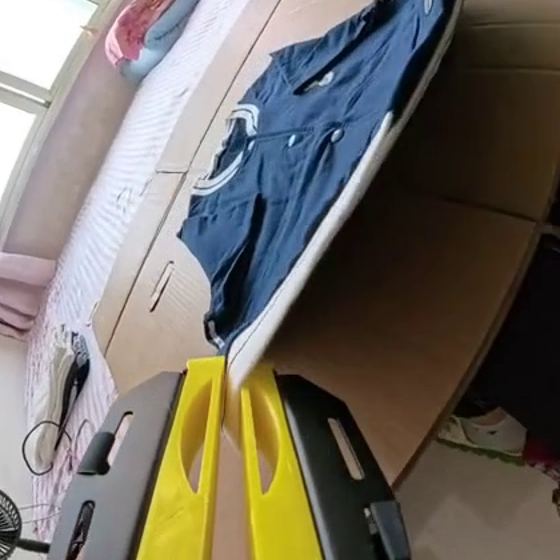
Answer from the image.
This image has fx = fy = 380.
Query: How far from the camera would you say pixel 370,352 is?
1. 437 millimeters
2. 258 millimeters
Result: 1. 437 millimeters
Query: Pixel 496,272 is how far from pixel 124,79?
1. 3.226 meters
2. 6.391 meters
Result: 1. 3.226 meters
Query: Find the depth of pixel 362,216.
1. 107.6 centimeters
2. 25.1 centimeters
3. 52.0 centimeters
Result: 3. 52.0 centimeters
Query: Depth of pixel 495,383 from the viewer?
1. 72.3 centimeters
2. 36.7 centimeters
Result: 2. 36.7 centimeters
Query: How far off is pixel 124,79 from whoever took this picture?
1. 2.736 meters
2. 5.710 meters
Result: 1. 2.736 meters
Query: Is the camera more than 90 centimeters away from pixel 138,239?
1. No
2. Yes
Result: 2. Yes
